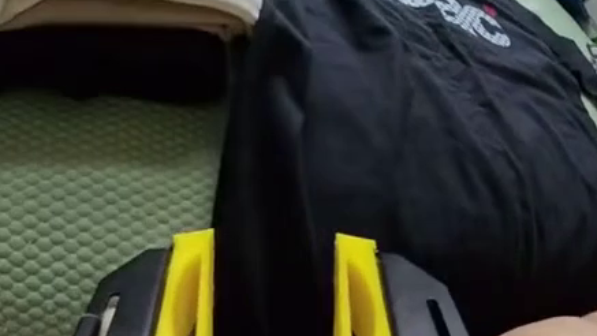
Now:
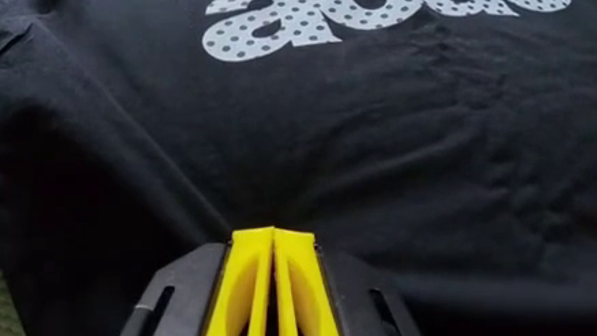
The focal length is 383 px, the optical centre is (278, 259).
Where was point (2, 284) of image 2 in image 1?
[158, 116]
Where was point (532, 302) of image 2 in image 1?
[500, 259]
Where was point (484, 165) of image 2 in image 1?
[484, 179]
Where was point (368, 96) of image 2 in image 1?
[431, 114]
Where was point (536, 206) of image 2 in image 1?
[506, 212]
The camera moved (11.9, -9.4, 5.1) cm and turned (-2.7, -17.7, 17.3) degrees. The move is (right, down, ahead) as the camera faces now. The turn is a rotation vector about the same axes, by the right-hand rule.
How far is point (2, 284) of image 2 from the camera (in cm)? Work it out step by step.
Same point in image 1: (158, 116)
Lens distortion: too large to triangulate
Depth ≈ 17.4 cm
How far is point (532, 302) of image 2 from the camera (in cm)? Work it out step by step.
Same point in image 1: (500, 259)
Lens distortion: too large to triangulate
Depth ≈ 15.3 cm
